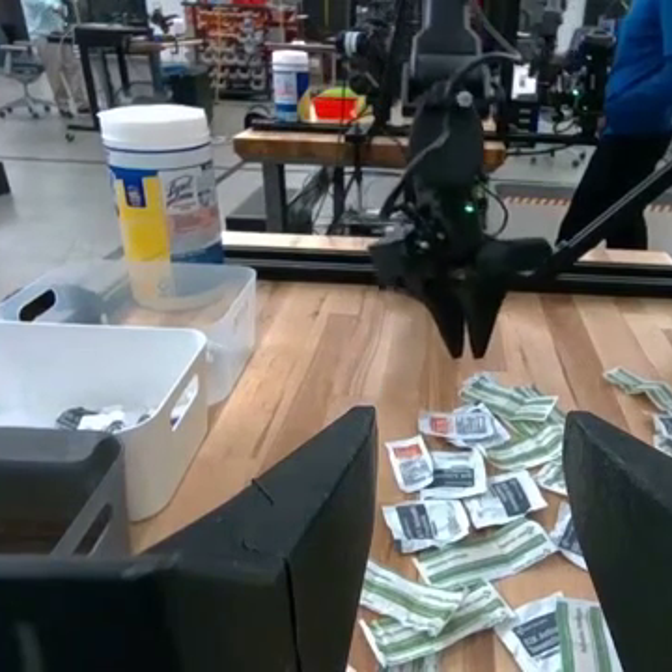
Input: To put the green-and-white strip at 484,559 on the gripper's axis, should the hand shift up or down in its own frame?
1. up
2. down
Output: 2. down
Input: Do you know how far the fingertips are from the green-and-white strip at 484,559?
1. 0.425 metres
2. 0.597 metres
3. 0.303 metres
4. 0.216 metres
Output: 3. 0.303 metres
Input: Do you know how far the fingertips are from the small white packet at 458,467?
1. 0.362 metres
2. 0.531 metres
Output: 1. 0.362 metres
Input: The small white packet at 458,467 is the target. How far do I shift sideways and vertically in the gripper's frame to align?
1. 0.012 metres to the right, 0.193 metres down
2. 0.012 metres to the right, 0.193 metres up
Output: 1. 0.012 metres to the right, 0.193 metres down
